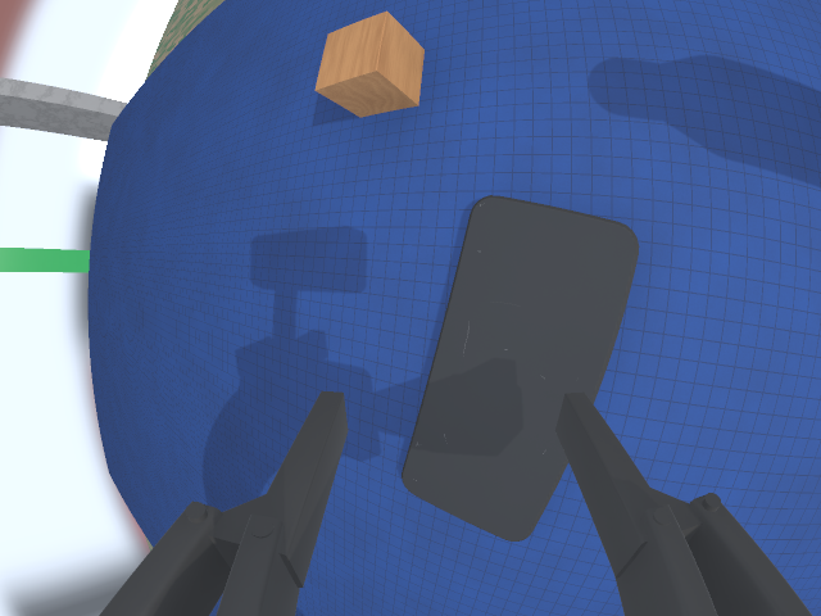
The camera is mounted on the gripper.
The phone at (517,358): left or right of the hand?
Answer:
right
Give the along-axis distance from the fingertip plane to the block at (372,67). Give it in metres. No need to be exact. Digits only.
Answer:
0.08
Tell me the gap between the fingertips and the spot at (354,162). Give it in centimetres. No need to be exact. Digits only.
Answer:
15
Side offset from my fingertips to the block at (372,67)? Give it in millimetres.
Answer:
left: 34
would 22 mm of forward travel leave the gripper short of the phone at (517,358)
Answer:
yes
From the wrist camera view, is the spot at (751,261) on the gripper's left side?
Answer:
no
